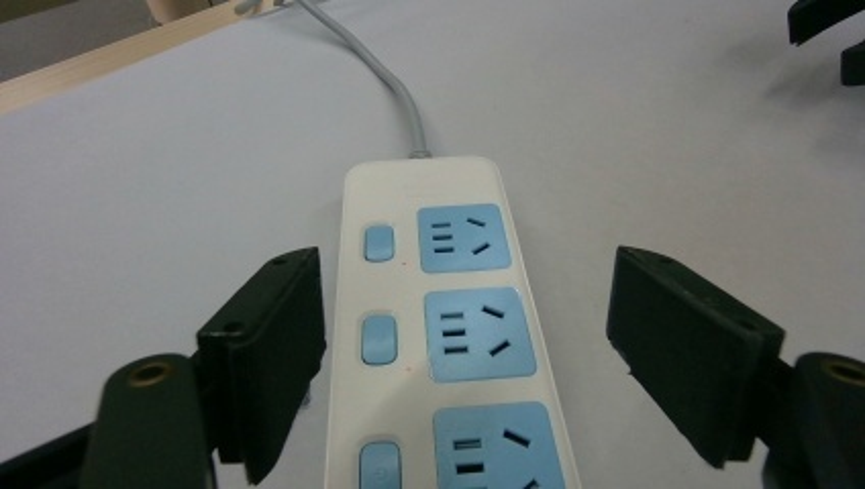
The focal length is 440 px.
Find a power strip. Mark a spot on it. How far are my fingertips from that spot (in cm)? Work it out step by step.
Where the fingertips would meet: pixel (470, 274), depth ≈ 11.4 cm
Power strip: pixel (449, 422), depth ≈ 13.2 cm
Ahead = object depth - fingertip depth = 13.2 - 11.4 = 1.8 cm
Right of the fingertips ≈ -0.4 cm
Down from the fingertips ≈ 4.6 cm
Total distance = √(ahead² + right² + down²) = √(1.8² + (-0.4)² + 4.6²) = 5.0 cm
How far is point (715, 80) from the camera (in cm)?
31.2
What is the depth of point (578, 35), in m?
0.355
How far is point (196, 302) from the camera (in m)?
0.193
